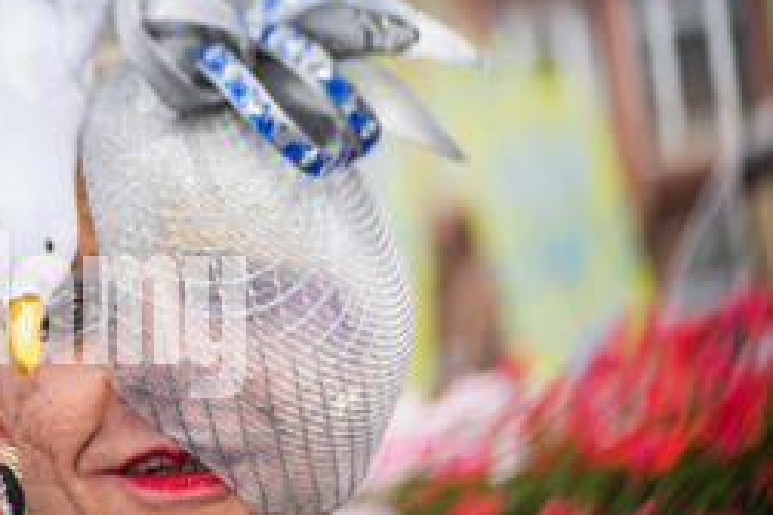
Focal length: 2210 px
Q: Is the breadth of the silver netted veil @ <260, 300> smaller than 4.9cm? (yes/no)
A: no
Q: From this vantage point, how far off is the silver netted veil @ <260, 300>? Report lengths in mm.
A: 841mm
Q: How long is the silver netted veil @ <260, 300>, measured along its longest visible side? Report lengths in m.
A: 0.186m
